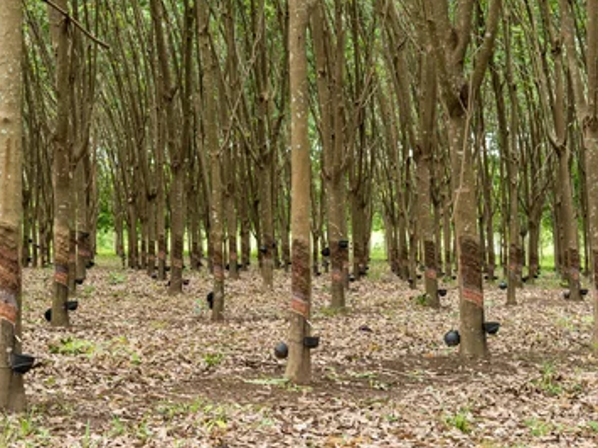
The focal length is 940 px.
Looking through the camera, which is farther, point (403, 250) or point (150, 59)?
point (403, 250)

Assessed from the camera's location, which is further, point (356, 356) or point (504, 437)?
point (356, 356)

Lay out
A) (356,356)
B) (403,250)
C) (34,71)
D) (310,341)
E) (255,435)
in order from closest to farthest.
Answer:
(255,435) < (310,341) < (356,356) < (34,71) < (403,250)

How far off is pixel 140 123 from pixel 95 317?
1012 centimetres

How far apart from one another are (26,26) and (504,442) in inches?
716

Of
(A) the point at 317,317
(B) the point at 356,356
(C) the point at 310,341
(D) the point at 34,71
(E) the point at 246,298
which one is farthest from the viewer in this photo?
(D) the point at 34,71

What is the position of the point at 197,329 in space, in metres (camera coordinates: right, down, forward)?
(-1.42, 1.48, 13.14)

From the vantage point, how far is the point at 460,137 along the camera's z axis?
11.1 m

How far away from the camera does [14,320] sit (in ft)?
24.0

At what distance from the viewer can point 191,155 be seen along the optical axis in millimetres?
23949

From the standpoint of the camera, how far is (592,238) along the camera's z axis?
39.2ft

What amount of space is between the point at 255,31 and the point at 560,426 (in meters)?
12.9

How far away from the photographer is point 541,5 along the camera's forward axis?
1493 centimetres

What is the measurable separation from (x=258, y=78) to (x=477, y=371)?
34.2ft

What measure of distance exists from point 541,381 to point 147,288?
11632 millimetres

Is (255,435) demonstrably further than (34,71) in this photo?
No

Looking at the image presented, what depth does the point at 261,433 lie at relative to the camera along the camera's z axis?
741 centimetres

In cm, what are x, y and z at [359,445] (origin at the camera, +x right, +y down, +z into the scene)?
(45, 167, 719)

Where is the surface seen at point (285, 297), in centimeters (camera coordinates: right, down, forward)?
(-27, 143, 1838)

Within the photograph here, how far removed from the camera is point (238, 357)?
10.8 meters

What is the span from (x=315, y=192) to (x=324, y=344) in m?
25.1

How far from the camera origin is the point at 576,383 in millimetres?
10084

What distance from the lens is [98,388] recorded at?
8.70 metres
